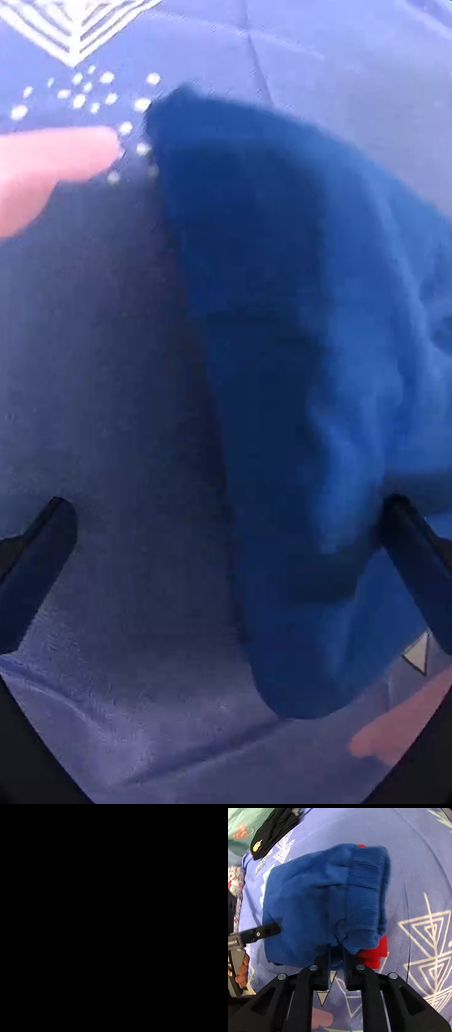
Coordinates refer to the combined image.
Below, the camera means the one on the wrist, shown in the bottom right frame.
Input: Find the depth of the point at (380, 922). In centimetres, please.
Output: 8.8 cm
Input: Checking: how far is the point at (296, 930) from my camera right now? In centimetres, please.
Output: 12.0 cm
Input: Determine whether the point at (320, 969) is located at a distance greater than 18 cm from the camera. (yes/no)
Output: no
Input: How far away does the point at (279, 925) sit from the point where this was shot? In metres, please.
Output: 0.129 m
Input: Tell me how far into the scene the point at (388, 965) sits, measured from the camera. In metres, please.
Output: 0.103 m
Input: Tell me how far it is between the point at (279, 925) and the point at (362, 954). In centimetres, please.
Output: 11.1 cm
